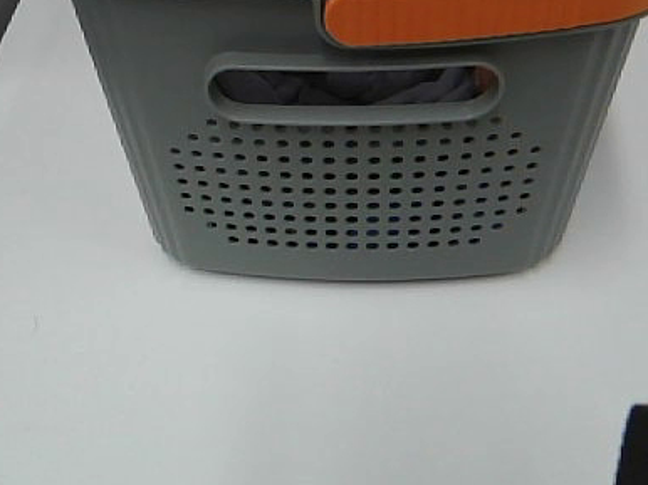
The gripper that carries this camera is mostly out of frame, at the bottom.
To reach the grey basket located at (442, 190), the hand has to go right.
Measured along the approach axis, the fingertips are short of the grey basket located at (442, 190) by twenty-seven centimetres.
